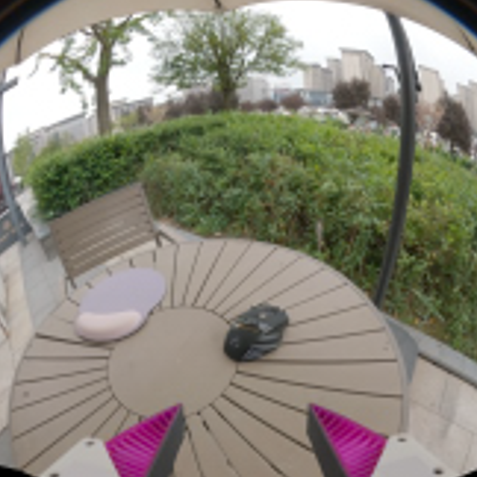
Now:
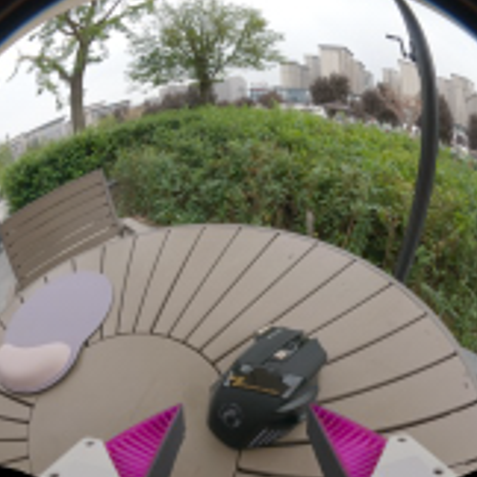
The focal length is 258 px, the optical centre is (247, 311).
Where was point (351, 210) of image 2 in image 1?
[354, 223]
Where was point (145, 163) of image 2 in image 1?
[172, 169]
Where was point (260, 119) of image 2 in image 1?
[280, 129]
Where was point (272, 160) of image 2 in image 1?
[288, 173]
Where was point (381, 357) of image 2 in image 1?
[326, 325]
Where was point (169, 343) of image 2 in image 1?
[204, 311]
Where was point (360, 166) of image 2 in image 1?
[365, 182]
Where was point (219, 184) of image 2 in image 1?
[240, 192]
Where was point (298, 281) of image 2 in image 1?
[284, 280]
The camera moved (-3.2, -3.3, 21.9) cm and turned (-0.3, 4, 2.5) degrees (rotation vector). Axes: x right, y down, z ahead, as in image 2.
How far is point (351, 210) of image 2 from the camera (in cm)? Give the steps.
In image 1: (354, 223)
Lens distortion: too large to triangulate
Depth ≈ 128.5 cm
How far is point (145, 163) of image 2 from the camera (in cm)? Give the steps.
In image 1: (172, 169)
Lens distortion: too large to triangulate
Depth ≈ 203.4 cm
